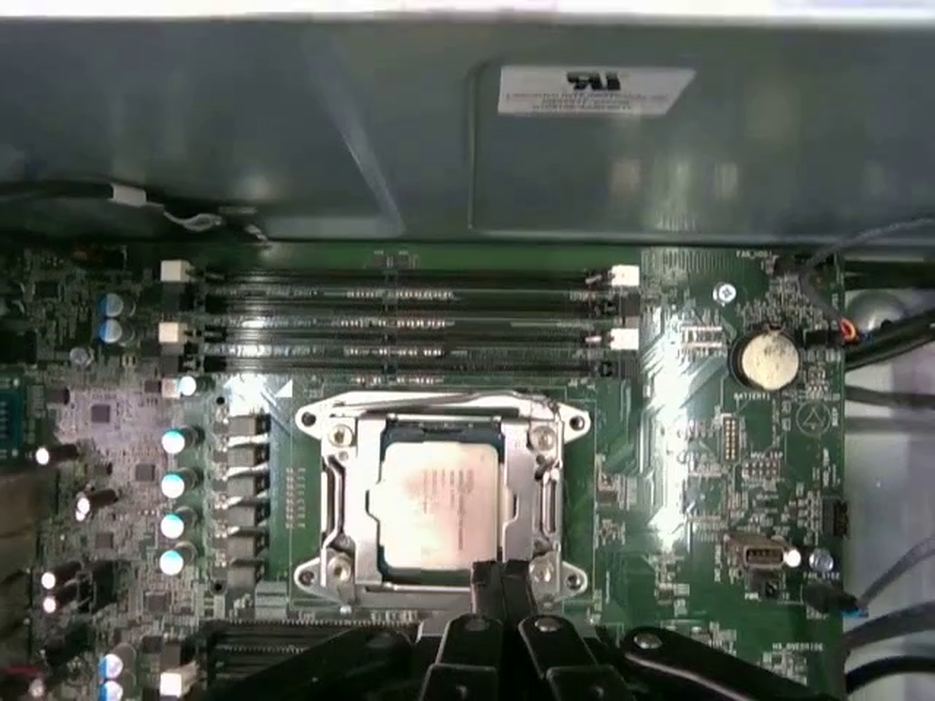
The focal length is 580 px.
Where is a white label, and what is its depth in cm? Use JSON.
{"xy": [531, 88], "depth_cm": 9.5}
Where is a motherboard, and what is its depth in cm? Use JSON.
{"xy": [273, 444], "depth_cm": 20.6}
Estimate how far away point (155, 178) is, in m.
0.151
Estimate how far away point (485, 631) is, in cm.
10.4
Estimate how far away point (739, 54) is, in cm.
8.3
